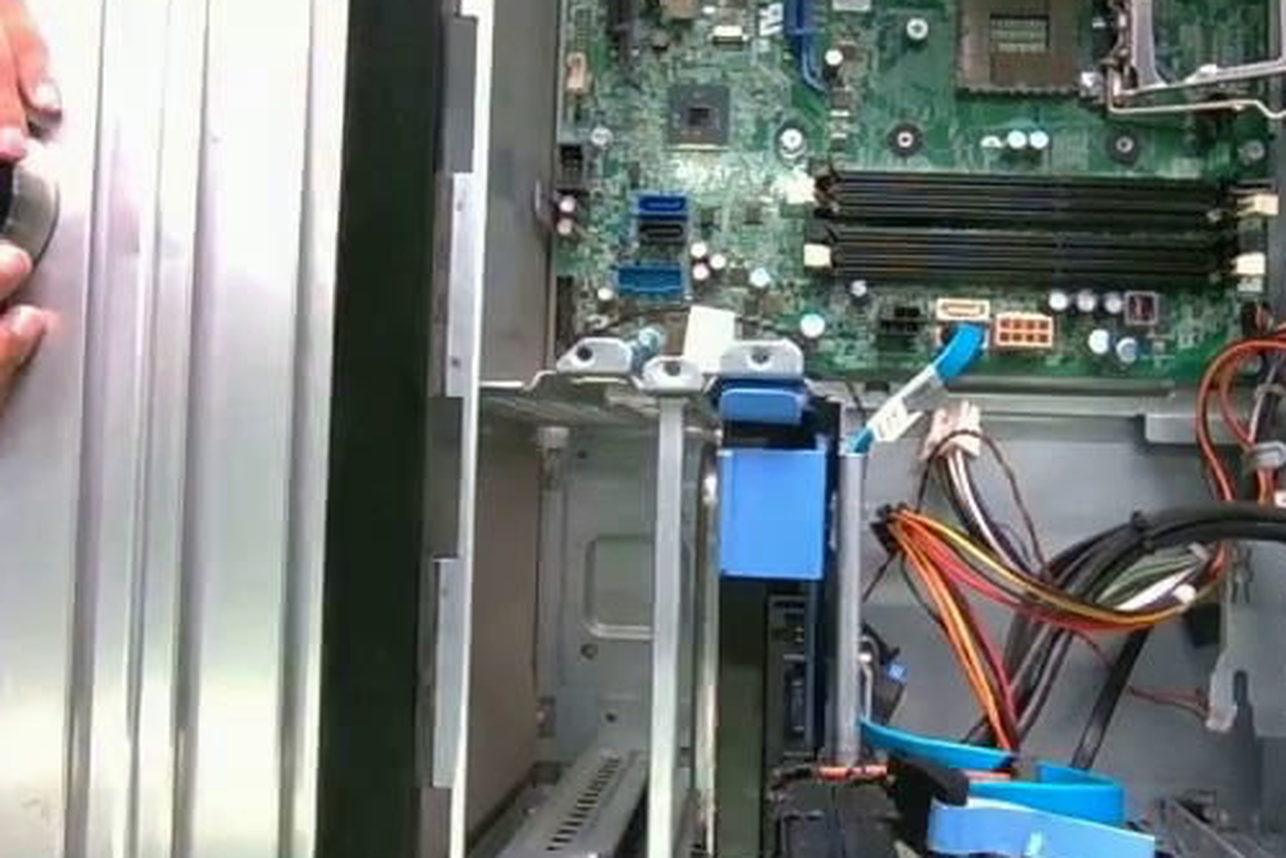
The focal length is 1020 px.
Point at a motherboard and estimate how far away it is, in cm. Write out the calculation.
Position in the image: (846, 135)
Endpoints: (562, 93), (1252, 103)
Apparent size = sqrt((1252 - 562)^2 + (103 - 93)^2) = 690 px
Real size ≈ 23.1 cm
Distance from the camera = focal length * real size / apparent size = 1020 * 23.1 / 690 = 34.1 cm
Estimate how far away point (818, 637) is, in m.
0.21
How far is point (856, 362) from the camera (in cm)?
34.9
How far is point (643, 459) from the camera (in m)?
0.36
